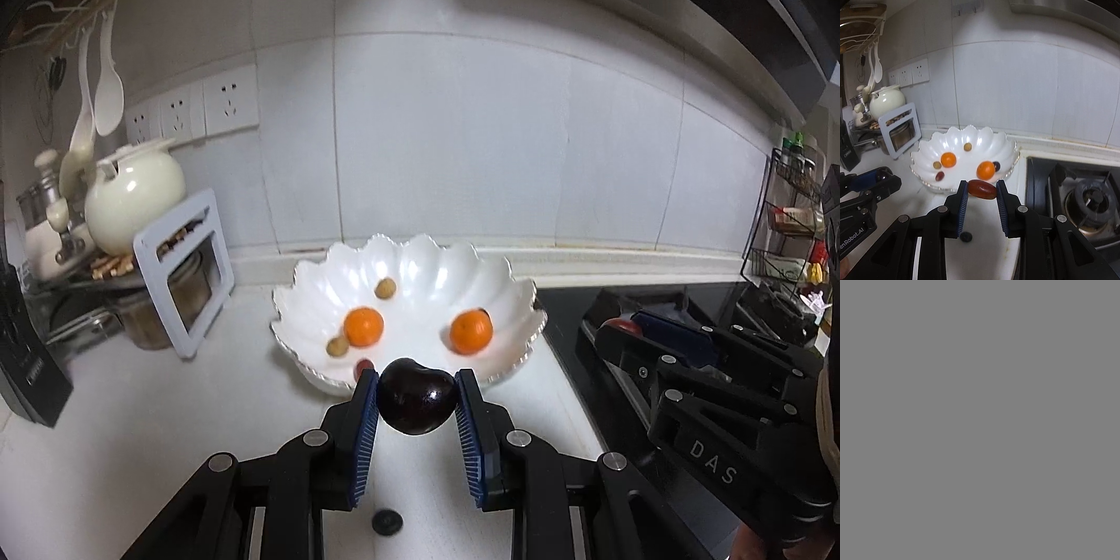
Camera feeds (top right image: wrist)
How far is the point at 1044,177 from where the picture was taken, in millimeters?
316 millimeters or so.
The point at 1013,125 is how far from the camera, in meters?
That's 0.438 meters.
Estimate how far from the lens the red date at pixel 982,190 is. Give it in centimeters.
About 11.6 centimeters.
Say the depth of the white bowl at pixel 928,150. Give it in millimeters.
Looks like 381 millimeters.
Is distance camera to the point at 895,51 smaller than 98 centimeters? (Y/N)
Y
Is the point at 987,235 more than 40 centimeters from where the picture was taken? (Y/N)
N
